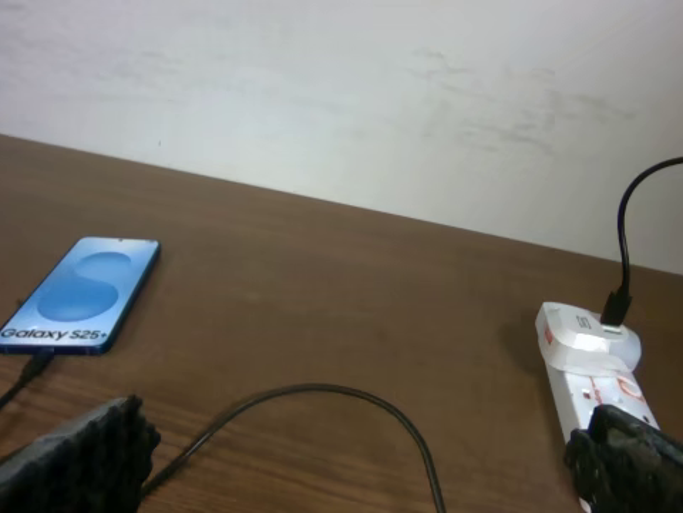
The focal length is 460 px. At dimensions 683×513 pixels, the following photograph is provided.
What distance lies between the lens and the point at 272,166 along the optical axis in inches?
24.87

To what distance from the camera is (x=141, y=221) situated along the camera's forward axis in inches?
20.35

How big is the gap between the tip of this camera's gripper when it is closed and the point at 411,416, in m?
0.245

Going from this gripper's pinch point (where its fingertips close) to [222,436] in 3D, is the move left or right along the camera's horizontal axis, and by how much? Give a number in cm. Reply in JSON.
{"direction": "left", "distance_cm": 7.9}

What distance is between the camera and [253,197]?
2.008 ft

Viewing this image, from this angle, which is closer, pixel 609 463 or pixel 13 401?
pixel 609 463

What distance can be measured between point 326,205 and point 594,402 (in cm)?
40.2

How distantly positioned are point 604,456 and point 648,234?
60.7 cm

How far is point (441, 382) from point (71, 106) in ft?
2.008

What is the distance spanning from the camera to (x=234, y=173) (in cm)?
64.7

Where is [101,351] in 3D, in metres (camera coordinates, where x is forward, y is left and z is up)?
(0.335, 0.169, -0.067)

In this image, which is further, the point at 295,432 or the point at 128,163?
the point at 128,163

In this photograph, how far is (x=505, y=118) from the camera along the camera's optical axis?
546mm

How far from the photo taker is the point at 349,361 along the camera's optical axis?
0.364 meters

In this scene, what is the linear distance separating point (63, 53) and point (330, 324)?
520 mm

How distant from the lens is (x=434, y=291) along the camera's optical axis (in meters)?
0.472

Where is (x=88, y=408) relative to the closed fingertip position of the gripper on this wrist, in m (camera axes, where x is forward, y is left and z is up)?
(0.202, 0.163, -0.060)

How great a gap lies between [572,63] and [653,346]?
319 mm

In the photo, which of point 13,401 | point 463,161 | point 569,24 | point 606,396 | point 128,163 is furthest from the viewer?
point 128,163

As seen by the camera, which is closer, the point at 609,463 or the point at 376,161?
the point at 609,463

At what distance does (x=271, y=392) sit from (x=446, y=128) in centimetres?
39.1

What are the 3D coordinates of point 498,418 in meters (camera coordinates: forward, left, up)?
(0.331, -0.115, -0.118)

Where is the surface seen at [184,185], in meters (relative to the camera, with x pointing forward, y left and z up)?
(0.614, 0.204, 0.092)

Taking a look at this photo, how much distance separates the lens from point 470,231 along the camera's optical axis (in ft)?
2.024

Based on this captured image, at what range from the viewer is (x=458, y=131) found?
563mm

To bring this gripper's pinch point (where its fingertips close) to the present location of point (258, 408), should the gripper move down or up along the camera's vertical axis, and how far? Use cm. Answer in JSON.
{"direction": "down", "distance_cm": 6.7}

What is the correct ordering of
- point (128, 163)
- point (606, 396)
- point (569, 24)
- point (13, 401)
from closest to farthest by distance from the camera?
point (13, 401) < point (606, 396) < point (569, 24) < point (128, 163)
